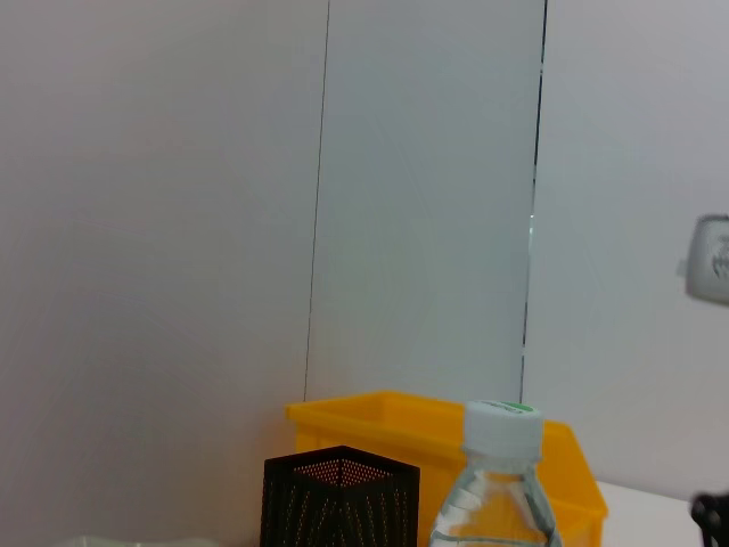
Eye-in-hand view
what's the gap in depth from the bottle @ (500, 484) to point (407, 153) 44.5 cm
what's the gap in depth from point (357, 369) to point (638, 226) 18.1 cm
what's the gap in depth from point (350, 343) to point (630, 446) 18.8 cm
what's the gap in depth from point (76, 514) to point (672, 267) 37.3 cm
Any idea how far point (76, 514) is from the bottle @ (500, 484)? 31.0 cm
